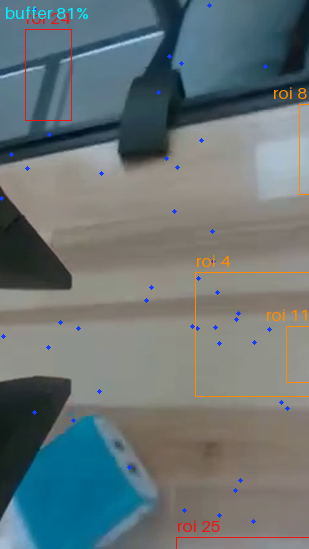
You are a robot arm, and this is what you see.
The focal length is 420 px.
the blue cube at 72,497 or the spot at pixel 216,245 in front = blue cube at 72,497
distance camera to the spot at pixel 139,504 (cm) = 11.5
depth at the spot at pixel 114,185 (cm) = 21.3
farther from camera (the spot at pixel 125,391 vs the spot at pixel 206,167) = spot at pixel 206,167
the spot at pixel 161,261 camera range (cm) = 18.3
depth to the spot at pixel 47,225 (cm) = 21.3
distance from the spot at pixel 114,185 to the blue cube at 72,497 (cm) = 14.7
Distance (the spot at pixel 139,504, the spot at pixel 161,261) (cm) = 9.9
